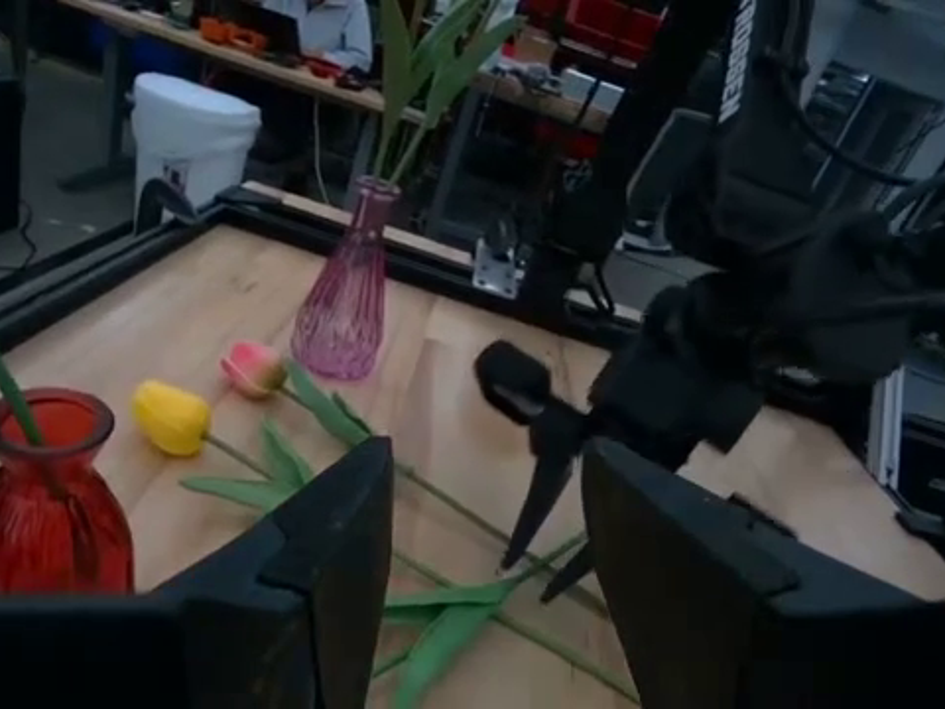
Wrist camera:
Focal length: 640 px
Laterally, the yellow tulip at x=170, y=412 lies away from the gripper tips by 16 cm to the left.
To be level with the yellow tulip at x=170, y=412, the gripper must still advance 23 cm.
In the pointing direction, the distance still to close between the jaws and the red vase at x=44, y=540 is 8 cm.
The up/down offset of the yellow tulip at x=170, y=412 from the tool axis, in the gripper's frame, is 9 cm down.
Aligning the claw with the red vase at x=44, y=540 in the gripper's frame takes 14 cm to the left and 7 cm down.
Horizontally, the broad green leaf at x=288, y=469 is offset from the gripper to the left.
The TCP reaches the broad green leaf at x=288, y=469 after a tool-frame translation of 10 cm to the left, 13 cm down and 23 cm forward.
